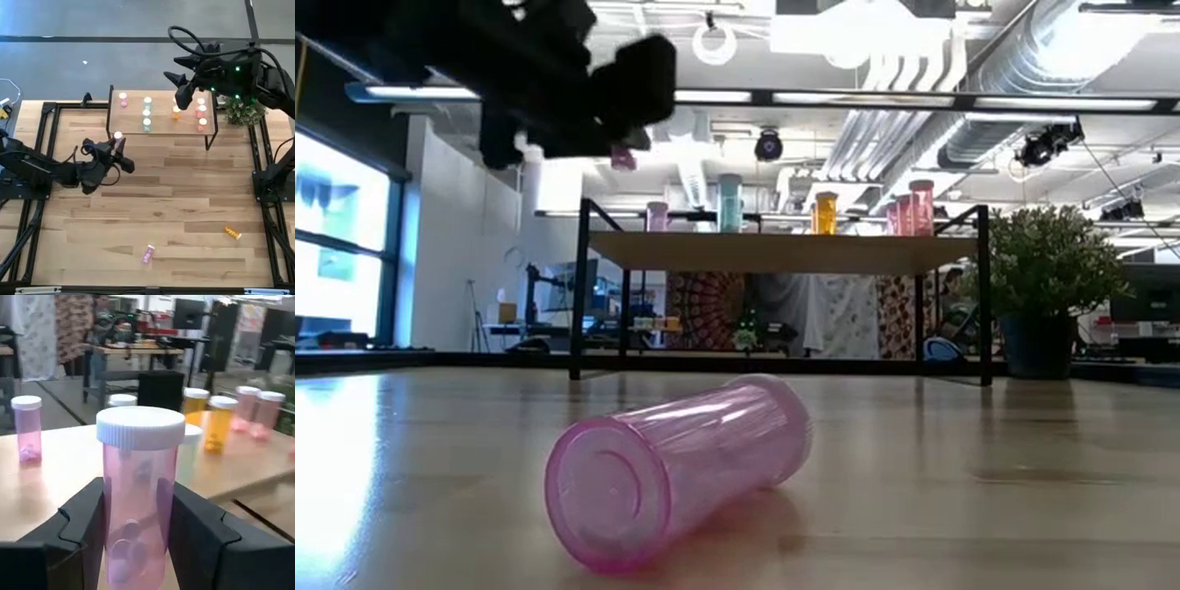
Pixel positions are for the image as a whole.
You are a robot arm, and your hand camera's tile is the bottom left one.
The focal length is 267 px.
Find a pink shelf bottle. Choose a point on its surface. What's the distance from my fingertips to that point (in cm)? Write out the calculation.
Where the fingertips would meet: at (137, 491), depth: about 11.0 cm
Pink shelf bottle: at (26, 428), depth: about 25.0 cm
Ahead = object depth - fingertip depth = 25.0 - 11.0 = 14.0 cm
Right of the fingertips: about -9.1 cm
Down from the fingertips: about -3.4 cm
Distance = sqrt(ahead^2 + right^2 + down^2) = sqrt(14.0^2 + (-9.1)^2 + (-3.4)^2) = 17.0 cm
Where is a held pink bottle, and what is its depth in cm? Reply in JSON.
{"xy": [139, 499], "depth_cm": 8.1}
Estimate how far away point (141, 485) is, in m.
0.079
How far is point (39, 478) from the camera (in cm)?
23.7
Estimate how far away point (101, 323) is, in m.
3.293
